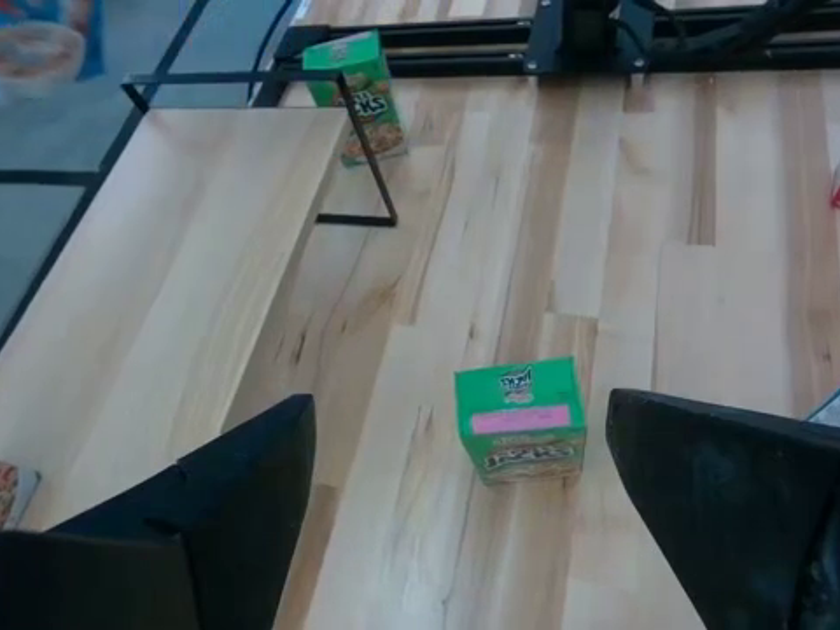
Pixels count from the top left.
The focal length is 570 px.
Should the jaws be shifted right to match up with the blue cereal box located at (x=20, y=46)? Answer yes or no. No
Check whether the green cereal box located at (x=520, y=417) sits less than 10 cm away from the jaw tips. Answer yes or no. No
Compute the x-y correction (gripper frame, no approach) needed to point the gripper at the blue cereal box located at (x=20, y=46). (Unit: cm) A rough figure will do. Left: 22 cm and up: 9 cm
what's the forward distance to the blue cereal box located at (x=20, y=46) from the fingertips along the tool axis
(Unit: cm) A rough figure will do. 24 cm
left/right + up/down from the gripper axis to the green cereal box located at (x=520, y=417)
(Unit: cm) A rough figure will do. Right: 5 cm and down: 11 cm
